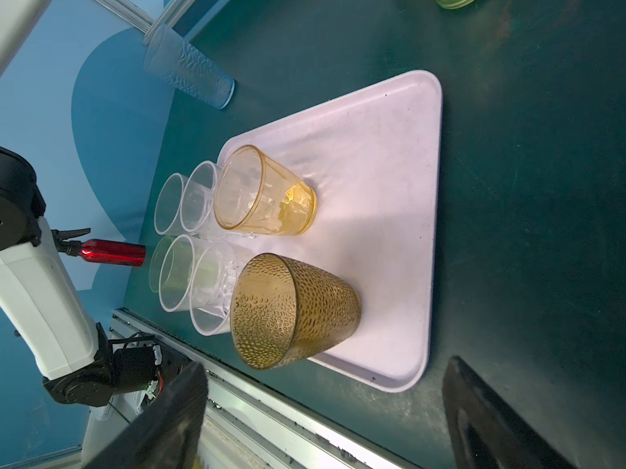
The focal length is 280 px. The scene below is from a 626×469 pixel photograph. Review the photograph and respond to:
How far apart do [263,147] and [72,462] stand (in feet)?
2.583

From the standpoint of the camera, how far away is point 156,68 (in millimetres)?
453

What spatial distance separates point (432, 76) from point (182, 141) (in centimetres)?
61.0

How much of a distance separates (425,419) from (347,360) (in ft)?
0.245

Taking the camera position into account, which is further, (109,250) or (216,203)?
(109,250)

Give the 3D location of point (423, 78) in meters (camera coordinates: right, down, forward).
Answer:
(0.107, -0.141, 0.256)

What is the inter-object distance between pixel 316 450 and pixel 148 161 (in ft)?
2.503

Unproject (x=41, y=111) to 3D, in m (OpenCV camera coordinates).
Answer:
(-0.611, -0.259, 0.620)

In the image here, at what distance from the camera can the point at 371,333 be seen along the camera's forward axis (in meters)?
0.254

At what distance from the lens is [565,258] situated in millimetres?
177

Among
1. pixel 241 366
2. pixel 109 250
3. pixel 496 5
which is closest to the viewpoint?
pixel 496 5

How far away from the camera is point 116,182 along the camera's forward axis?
0.715 m

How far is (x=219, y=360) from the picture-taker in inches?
16.30

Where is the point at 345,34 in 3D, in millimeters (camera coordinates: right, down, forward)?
(43, -250, 353)

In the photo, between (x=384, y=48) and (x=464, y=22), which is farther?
(x=384, y=48)

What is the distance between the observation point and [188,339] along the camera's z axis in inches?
18.69

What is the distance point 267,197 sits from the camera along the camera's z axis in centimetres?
25.9

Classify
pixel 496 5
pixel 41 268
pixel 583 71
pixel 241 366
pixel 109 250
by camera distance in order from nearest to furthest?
pixel 583 71, pixel 496 5, pixel 41 268, pixel 241 366, pixel 109 250

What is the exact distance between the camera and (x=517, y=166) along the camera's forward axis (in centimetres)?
20.2

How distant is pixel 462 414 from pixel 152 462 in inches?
3.19

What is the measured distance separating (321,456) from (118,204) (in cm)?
72.8

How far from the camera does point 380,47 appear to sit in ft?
1.017

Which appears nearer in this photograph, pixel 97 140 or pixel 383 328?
pixel 383 328
